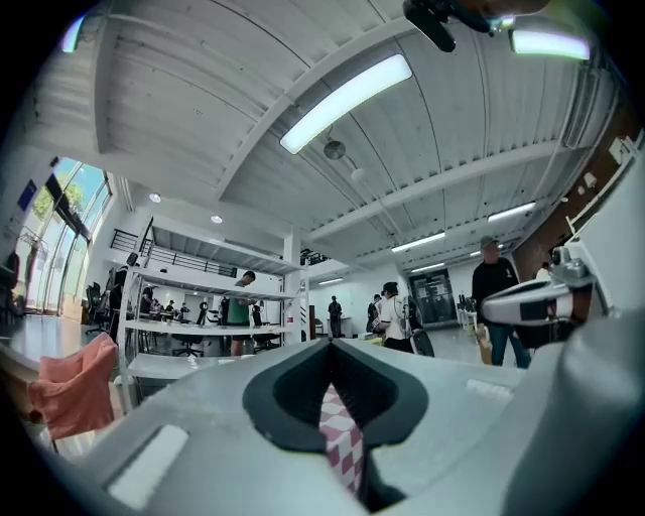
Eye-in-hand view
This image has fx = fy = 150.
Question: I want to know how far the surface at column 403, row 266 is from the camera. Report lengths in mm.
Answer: 5254 mm

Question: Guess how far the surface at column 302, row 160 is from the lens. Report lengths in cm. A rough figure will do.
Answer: 160 cm

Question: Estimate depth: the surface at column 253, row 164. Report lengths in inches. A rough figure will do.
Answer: 62 in

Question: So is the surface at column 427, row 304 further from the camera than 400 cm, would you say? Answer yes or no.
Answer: Yes

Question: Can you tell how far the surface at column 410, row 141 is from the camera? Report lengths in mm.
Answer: 1327 mm

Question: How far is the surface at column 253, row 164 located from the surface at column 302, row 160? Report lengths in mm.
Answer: 612 mm

